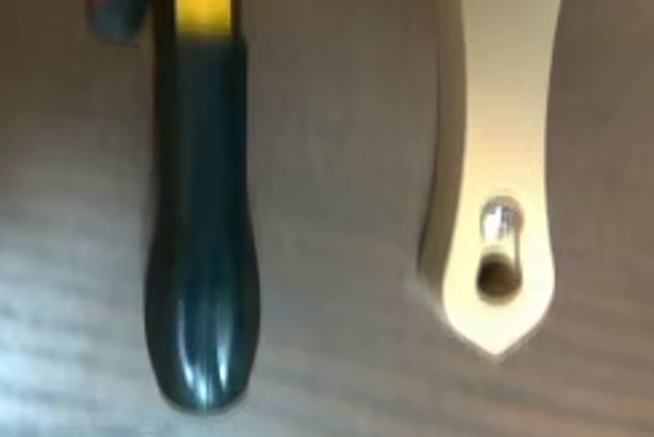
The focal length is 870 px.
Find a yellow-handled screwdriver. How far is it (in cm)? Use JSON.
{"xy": [205, 272], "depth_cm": 16.9}
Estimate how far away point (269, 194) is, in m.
0.186
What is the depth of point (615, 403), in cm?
21.0
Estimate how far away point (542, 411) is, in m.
0.208
